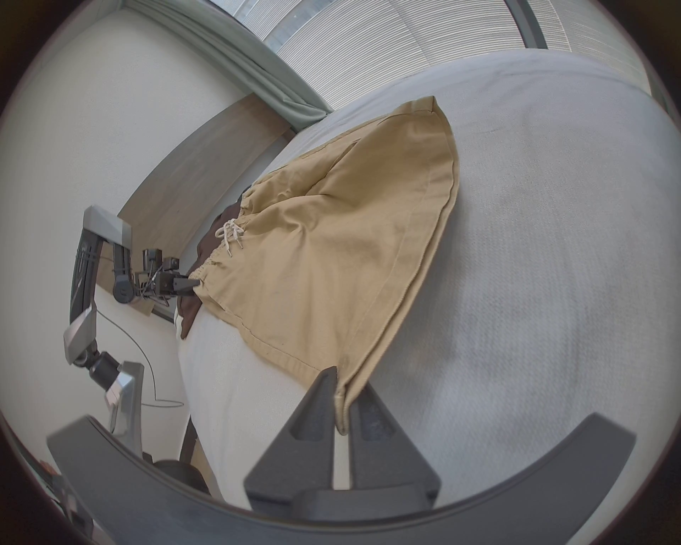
Depth to the point at (268, 296), please. Answer in cm.
19.1 centimetres
the point at (298, 367) or the point at (290, 168) nearer to camera
the point at (298, 367)
dist the point at (290, 168) to the point at (268, 296) in cm?
19.5 centimetres
Is the camera closer to the point at (253, 392) than to the point at (205, 330)? Reply YES or NO.
YES
